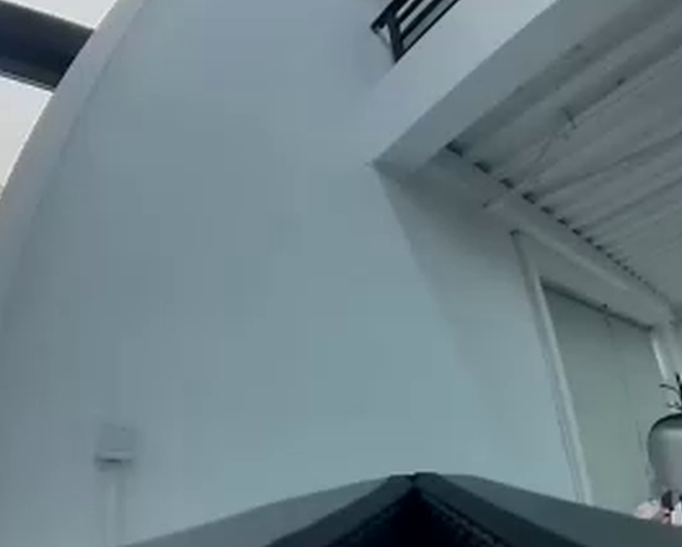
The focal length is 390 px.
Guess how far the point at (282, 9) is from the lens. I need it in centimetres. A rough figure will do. 174
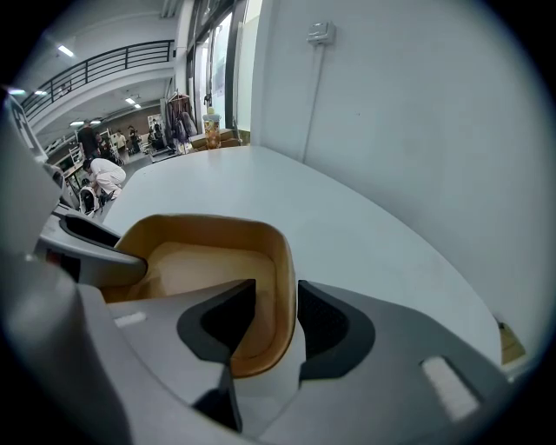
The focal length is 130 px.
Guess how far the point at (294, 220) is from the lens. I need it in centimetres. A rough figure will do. 22
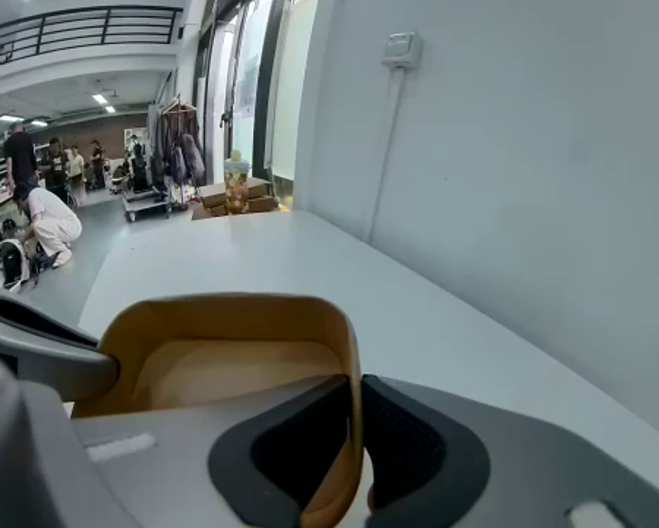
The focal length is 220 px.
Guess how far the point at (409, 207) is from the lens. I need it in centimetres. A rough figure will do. 51
